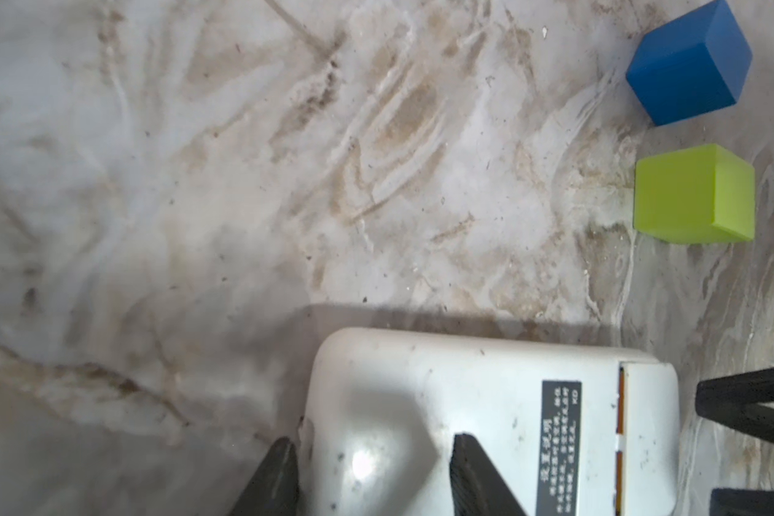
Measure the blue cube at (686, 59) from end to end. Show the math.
Physical size ≈ 4.0 cm
Endpoints: (667, 22), (713, 111)
Apparent size = √((713 - 667)² + (111 - 22)²) = 100 px
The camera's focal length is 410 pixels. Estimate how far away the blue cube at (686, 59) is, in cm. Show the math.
Distance = focal length · physical size / apparent size = 410 · 4.0 / 100 = 16.4 cm
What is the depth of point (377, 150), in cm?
12.2
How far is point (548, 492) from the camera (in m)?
0.118
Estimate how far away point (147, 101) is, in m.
0.095
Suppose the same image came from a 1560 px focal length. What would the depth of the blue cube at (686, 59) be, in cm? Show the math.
Distance = focal length · physical size / apparent size = 1560 · 4.0 / 100 = 62.4 cm
